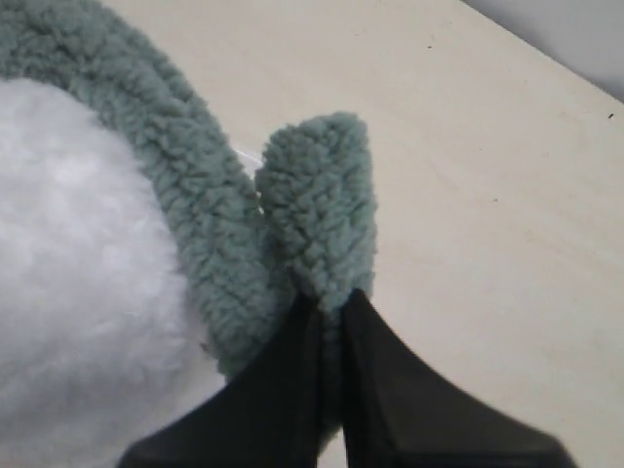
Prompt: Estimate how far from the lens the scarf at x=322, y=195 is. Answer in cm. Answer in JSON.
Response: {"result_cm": 11.1}

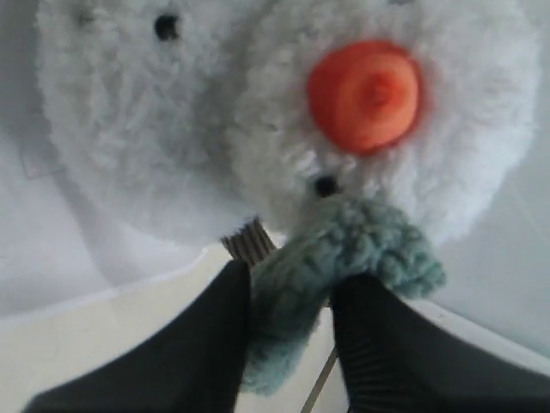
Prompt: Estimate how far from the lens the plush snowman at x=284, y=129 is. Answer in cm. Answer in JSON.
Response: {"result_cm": 11.0}

